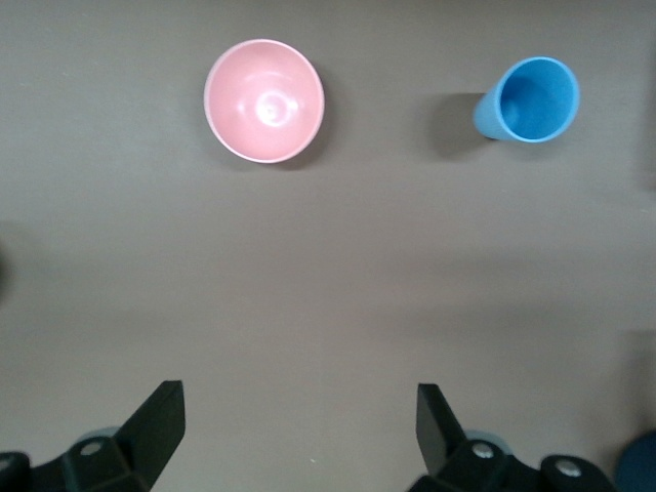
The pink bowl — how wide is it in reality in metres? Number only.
0.133
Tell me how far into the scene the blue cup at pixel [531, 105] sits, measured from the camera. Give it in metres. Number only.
0.459
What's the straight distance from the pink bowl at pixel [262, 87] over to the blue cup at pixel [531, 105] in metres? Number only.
0.318
